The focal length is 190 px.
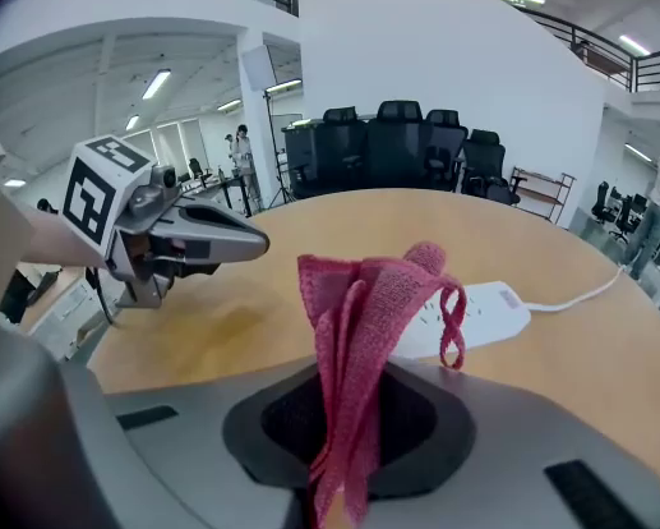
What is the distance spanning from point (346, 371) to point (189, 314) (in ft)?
0.791

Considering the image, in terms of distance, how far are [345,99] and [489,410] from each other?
2909mm

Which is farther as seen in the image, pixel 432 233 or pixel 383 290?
pixel 432 233

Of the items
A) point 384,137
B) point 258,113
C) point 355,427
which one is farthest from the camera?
point 258,113

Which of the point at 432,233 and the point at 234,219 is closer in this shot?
the point at 234,219

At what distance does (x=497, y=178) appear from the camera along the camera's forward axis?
4.458 ft

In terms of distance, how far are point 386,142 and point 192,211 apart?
1622mm

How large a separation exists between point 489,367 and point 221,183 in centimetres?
280.7

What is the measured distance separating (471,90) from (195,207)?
265.3 centimetres

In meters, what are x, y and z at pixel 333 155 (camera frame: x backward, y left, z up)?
(-1.836, -0.020, 1.131)

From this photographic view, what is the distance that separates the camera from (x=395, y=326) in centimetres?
8.1

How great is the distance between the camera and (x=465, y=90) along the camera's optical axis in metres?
1.308

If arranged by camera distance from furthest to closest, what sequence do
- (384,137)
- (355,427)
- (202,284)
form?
(384,137), (202,284), (355,427)

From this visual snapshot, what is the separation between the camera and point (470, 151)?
5.110ft

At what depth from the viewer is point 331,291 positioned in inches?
3.83

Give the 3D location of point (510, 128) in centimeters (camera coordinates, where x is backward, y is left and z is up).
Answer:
(-129.7, -193.8, 150.2)

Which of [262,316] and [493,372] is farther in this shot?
[262,316]

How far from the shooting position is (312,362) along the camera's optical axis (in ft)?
0.304

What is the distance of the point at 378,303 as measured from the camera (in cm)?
8.6

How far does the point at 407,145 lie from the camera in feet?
4.228

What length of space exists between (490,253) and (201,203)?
410 mm

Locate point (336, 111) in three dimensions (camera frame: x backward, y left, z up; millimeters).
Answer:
(-1568, -27, 1475)

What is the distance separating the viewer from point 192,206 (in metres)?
0.179
